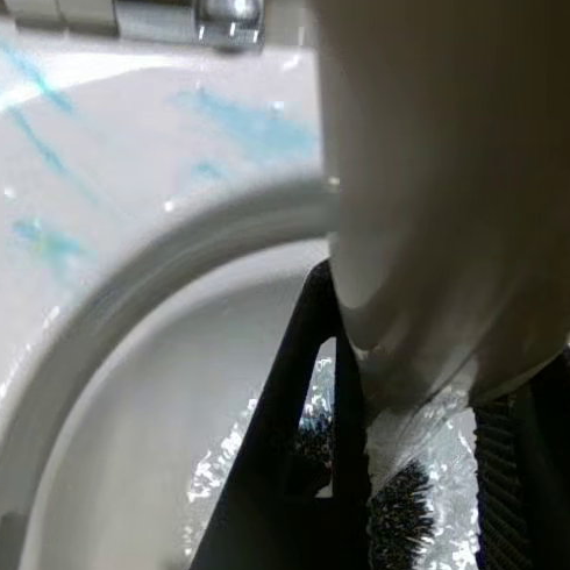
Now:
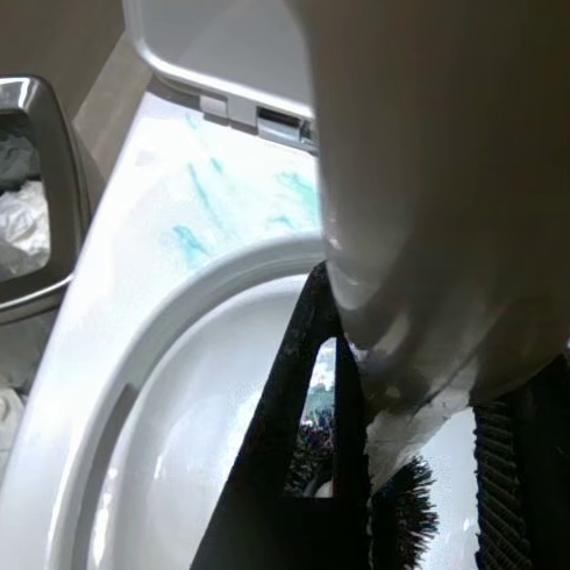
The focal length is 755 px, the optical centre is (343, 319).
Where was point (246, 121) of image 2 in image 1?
[94, 14]
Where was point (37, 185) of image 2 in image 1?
out of view
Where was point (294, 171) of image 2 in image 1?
[200, 86]
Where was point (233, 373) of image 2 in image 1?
[171, 438]
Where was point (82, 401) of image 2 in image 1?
out of view
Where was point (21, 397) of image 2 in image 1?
out of view
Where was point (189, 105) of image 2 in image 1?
out of view
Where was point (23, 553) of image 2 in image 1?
out of view
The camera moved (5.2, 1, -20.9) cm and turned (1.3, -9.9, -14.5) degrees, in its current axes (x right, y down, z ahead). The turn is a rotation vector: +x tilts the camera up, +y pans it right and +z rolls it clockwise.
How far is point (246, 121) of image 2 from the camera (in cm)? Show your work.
Match in image 1: (94, 14)
Lens distortion: small
Corrected for the turn = (94, 14) rotated by (-1.3, 9.9, 14.5) degrees = (310, 9)
Disparity in y = 9 - 121 = -112 px
Pixels from centre = 9 - 319 = -310 px
Depth = (focal length * move down - pixels from centre * move ahead) / disparity = (755 * 1 - (-310) * (-20.9)) / (-112) = (755 - 6479) / (-112) = -5724 / (-112) = 51.1 cm
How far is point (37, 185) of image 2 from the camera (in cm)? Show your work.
Match in image 1: out of view, so can't triangulate
Estimated depth ~ 79.9 cm
